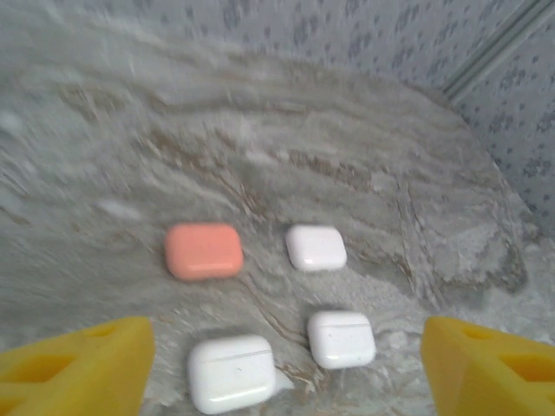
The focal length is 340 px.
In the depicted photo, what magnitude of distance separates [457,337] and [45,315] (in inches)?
9.01

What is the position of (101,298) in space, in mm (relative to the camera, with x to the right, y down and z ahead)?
(-117, 61, 227)

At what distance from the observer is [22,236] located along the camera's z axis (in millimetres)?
226

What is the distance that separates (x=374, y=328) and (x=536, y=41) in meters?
0.667

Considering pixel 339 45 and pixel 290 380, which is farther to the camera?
pixel 339 45

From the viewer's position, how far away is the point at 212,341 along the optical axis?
231 millimetres

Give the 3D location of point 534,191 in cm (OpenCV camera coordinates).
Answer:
(50.1, -3.3, 65.1)

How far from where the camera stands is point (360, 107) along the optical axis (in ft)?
1.749

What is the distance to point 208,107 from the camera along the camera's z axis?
1.229 feet

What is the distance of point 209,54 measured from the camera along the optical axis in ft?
1.408

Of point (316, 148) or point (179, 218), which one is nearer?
point (179, 218)

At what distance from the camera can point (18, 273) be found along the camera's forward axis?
213 millimetres

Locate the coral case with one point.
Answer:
(204, 250)

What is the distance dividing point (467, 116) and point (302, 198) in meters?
0.586

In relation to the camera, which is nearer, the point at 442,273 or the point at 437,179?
the point at 442,273

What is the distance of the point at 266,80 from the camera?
45.5 cm

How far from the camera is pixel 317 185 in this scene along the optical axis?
0.387m

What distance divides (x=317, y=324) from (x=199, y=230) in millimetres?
121
